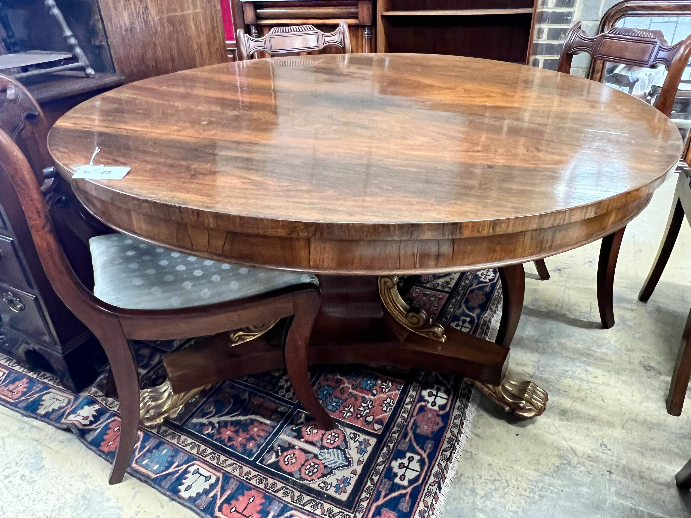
How wide do my fingers need to spread to hold the chair sabre leg near (x=125, y=397)? Give it in meters. -> 0.04 meters
the blue upholstered chair seat vs the table pedestal base, which is bigger irl -> the table pedestal base
Say which is nearer to the lens: the chair sabre leg near (x=125, y=397) or the table pedestal base. -> the chair sabre leg
